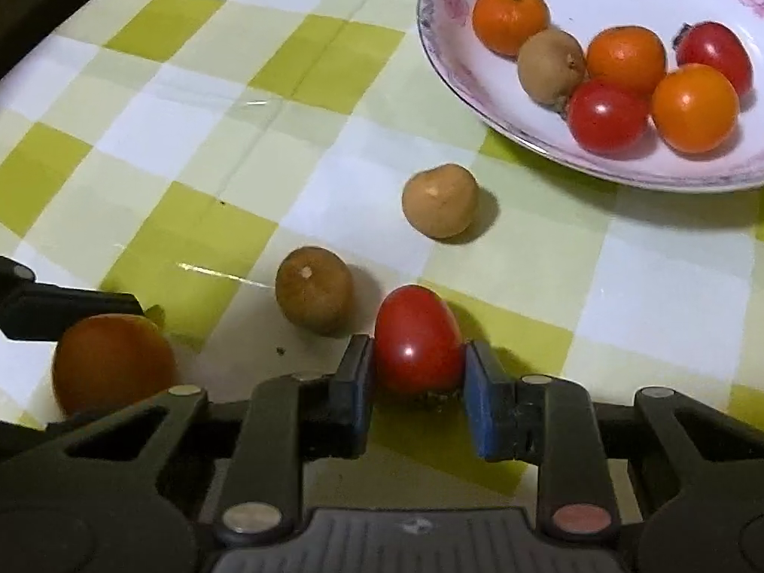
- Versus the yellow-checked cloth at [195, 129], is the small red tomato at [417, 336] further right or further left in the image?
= right
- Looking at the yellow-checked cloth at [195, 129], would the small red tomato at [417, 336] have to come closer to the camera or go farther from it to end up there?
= farther
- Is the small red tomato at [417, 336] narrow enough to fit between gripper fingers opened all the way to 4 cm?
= Yes
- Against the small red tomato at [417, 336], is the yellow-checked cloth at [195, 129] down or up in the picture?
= up
